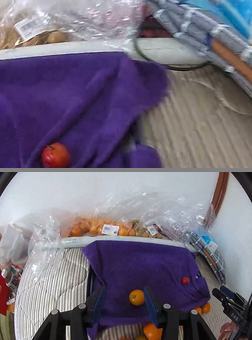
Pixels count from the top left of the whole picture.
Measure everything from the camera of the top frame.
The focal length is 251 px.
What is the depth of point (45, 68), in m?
0.28
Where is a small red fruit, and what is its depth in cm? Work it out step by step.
Location: (55, 156)
Edge pixels: (42, 161), (69, 153)
Apparent span = √((69 − 42)² + (161 − 153)²) = 28 px
Real span ≈ 2.4 cm
Depth = focal length × real span ÷ apparent span = 251 × 2.4 ÷ 28 = 21.5 cm
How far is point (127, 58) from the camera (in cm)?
26.4
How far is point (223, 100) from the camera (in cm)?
26.2
